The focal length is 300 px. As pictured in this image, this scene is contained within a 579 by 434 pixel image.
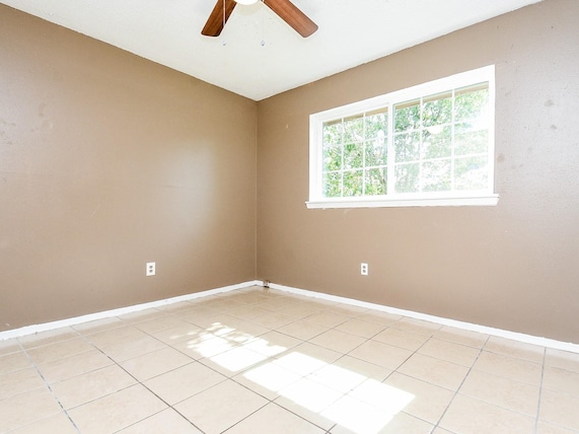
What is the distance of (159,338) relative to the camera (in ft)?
6.94

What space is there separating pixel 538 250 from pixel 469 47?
1.57m

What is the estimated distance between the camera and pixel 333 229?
314 cm

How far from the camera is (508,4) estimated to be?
2.10m

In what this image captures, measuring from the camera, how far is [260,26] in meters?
2.36

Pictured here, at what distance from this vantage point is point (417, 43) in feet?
8.42

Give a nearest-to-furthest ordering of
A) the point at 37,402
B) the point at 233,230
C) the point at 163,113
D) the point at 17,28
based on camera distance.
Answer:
the point at 37,402 → the point at 17,28 → the point at 163,113 → the point at 233,230

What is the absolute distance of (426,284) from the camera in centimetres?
253

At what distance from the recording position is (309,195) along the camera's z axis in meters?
3.34

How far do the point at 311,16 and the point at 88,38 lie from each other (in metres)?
1.82

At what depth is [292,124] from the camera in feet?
11.5

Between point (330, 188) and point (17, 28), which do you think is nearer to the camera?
point (17, 28)

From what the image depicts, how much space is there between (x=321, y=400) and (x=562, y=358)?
1563 mm

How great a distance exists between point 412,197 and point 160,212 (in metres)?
2.32

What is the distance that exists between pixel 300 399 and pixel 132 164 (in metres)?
2.38

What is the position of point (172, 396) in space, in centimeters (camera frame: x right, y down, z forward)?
(-54, 84, 140)

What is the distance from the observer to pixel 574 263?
76.6 inches

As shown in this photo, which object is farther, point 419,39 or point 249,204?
point 249,204

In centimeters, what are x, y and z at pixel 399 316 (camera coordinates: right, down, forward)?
(94, 86, 262)

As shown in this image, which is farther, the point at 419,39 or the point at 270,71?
the point at 270,71

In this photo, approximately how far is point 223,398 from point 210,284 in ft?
6.70

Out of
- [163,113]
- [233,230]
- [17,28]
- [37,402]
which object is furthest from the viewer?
[233,230]

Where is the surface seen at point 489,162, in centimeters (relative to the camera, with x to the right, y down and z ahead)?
(147, -40, 226)
